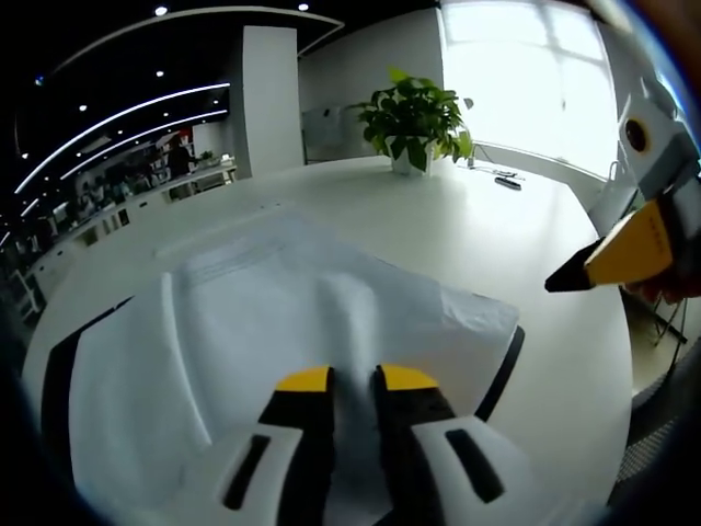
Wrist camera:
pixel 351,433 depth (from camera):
89 mm
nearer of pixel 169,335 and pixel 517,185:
pixel 169,335
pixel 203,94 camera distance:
3782 mm
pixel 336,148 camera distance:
3025 mm
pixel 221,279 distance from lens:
198 mm
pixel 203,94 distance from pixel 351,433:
6975 mm
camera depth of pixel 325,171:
821 mm
